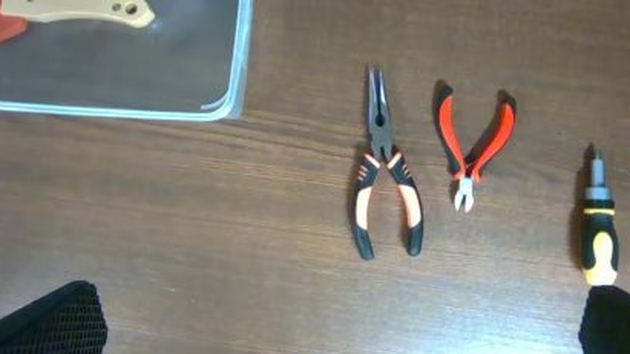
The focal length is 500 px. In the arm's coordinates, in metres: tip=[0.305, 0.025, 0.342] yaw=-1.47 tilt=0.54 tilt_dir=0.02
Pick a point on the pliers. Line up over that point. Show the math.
Pliers: at (385, 154)
Where the gripper would land: (325, 210)
Gap right in the picture ≈ 0.053 m
Gap up in the picture ≈ 0.050 m
Picture right, in the arm's axes = (cos(yaw), sin(yaw)) = (cos(-1.47), sin(-1.47)) = (0.101, -0.995)
Picture up, in the arm's axes = (-sin(yaw), cos(yaw)) = (0.995, 0.101)
Move = gap right × picture right + gap up × picture up = 0.053 × (0.101, -0.995) + 0.050 × (0.995, 0.101) = (0.055, -0.048) m
Goal = tip + move = (0.305, 0.025) + (0.055, -0.048) = (0.360, -0.023) m
Distance to move = √(0.055² + (-0.048)²) = 0.073 m
Lined up before the move (within 0.02 m)? 0.073 ≥ 0.02, so no
